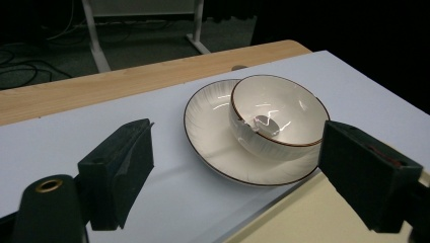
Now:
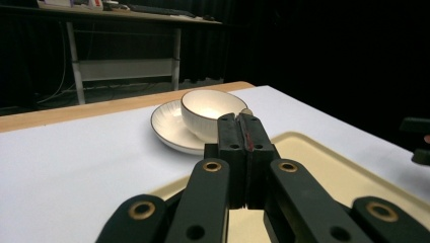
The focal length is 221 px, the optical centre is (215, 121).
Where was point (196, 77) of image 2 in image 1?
[220, 15]
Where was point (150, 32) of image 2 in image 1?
out of view
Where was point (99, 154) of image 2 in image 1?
hidden
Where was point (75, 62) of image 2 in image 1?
out of view
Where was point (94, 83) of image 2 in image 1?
[108, 19]
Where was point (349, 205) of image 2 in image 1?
out of view
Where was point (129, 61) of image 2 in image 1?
out of view
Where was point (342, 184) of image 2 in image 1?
out of view
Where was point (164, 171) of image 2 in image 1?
[205, 208]
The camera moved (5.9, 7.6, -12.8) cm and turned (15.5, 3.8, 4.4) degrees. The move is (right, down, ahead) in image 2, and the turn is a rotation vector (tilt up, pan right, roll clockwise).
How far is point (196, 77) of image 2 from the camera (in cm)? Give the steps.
In image 1: (220, 15)
Lens distortion: small
With the camera's turn undone = (220, 15) rotated by (-15.5, -3.8, -4.4) degrees = (200, 82)
Disparity in y = 82 − 77 = 5 px, too small to triangulate
Depth ≈ 249.8 cm
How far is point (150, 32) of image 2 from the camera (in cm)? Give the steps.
In image 1: out of view, so can't triangulate
Depth ≈ 167.8 cm
